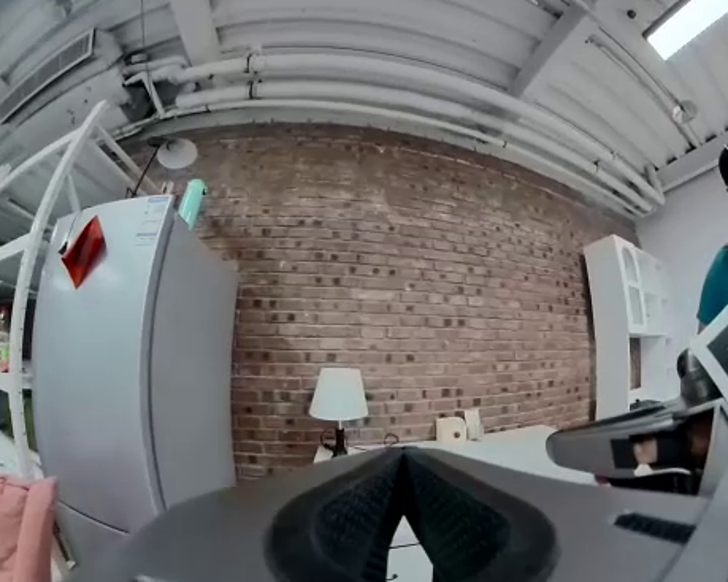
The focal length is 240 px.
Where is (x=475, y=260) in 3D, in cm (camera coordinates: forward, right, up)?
(118.3, 58.0, 17.4)

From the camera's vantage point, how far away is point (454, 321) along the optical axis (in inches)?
42.72

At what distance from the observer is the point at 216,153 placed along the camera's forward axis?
1.206m

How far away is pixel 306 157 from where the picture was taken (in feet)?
4.066

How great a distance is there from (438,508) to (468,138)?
1.814 metres

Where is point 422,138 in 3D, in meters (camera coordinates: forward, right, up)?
(1.371, 0.334, 0.963)

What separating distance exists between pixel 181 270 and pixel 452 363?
1.085m

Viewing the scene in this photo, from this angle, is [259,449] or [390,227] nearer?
[259,449]

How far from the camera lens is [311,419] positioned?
90.7 cm

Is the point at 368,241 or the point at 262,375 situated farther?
the point at 368,241

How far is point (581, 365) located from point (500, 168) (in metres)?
1.422

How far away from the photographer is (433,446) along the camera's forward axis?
2.711 feet

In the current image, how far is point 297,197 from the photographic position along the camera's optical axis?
46.12 inches

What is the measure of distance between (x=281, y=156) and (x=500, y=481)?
150.1 centimetres

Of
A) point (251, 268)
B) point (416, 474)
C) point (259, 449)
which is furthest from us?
point (251, 268)

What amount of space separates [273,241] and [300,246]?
0.129 m

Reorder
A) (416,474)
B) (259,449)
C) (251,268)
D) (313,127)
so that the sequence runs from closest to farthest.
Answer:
(416,474), (259,449), (251,268), (313,127)

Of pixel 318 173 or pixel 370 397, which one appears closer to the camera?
pixel 370 397

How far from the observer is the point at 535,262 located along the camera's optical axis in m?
1.237

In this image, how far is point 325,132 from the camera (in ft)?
4.262

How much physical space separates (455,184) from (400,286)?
28.86 inches

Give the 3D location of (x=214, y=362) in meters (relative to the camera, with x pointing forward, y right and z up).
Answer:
(0.749, -0.522, -0.228)

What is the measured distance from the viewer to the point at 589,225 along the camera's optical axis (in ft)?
4.667
